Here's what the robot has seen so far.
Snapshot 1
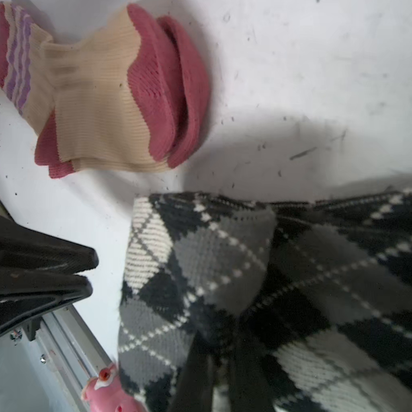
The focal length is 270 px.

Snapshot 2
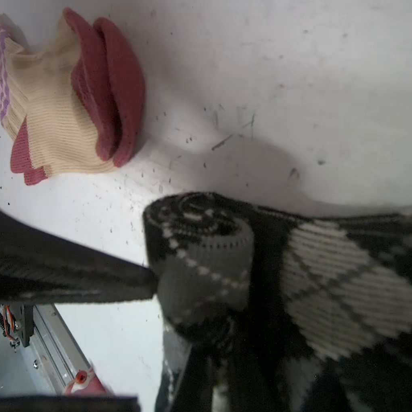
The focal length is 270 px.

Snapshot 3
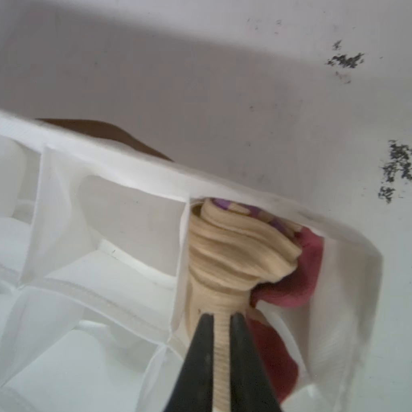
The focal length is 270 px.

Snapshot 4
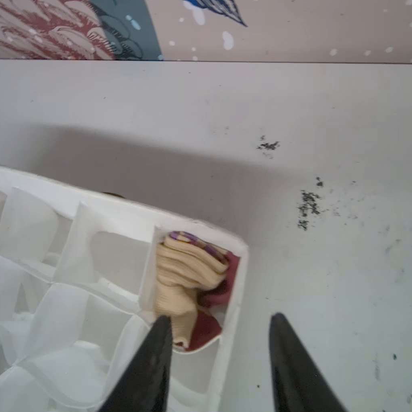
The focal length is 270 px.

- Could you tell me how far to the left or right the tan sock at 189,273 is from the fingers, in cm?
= left: 2.6
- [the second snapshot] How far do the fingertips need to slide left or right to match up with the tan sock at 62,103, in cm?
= left: 10.4
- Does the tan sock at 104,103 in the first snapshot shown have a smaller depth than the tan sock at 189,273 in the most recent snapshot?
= yep
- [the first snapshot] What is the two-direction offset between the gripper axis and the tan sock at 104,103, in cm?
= left: 7.3; up: 4.7
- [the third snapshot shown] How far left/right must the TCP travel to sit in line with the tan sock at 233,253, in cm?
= right: 0.8
